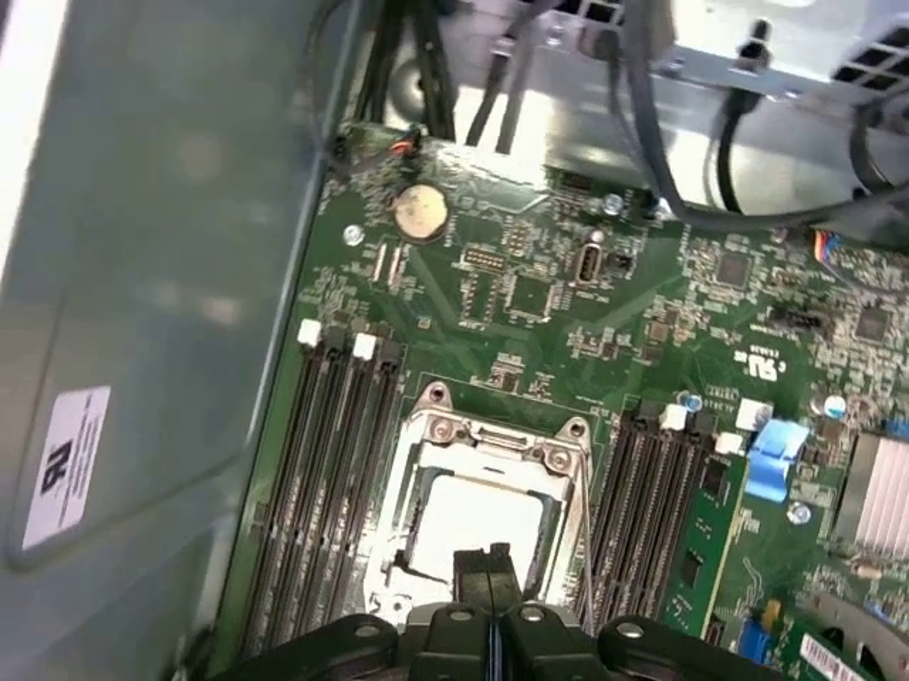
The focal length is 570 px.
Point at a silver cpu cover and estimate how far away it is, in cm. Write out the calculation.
Position in the image: (475, 483)
Edge pixels: (384, 495), (579, 538)
Size in the image = sqrt((579 - 384)^2 + (538 - 495)^2) = 200 px
Physical size: about 7.6 cm
Distance = focal length * physical size / size in the image = 570 * 7.6 / 200 = 21.7 cm
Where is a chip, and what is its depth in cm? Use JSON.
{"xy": [733, 266], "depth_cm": 21.7}
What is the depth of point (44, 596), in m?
0.112
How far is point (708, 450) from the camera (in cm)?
21.0
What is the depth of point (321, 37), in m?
0.183
